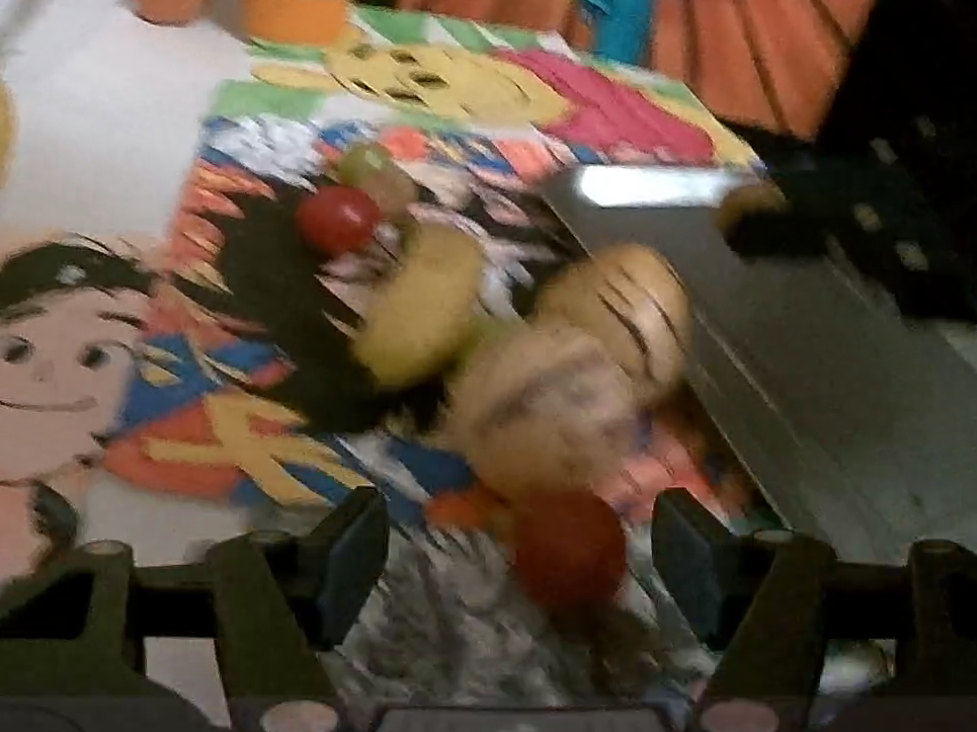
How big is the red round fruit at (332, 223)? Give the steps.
Physical size ≈ 3.0 cm
Opposite edges: (310, 246), (364, 192)
Size in the image = √((364 − 310)² + (246 − 192)²) = 76 px
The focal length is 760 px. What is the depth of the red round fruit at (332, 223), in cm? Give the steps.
Depth = focal length × physical size / size in the image = 760 × 3.0 / 76 = 30.0 cm
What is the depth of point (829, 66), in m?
0.926
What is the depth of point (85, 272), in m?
0.241
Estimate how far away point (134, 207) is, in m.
0.284
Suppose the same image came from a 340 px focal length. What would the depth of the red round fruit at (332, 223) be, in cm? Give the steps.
Depth = focal length × physical size / size in the image = 340 × 3.0 / 76 = 13.4 cm
